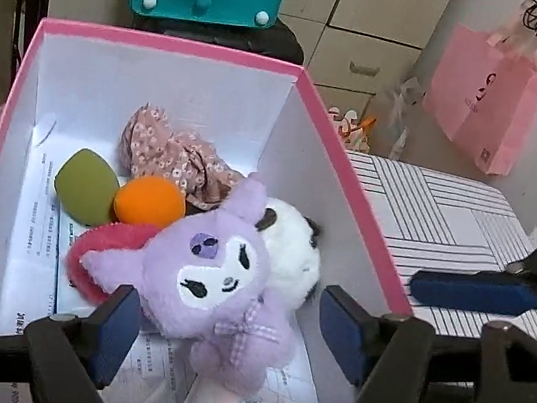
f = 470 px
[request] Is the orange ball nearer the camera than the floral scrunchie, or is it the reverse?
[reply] The orange ball.
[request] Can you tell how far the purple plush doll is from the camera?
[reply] Maybe 22.6 cm.
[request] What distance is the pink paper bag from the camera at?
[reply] 92.9 cm or so.
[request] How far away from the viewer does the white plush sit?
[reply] The camera is 27.1 cm from the white plush.
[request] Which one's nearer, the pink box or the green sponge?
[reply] The green sponge is the nearer one.
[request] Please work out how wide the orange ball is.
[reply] Roughly 4.3 cm.
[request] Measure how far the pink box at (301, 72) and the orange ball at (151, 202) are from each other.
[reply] approx 16.0 cm
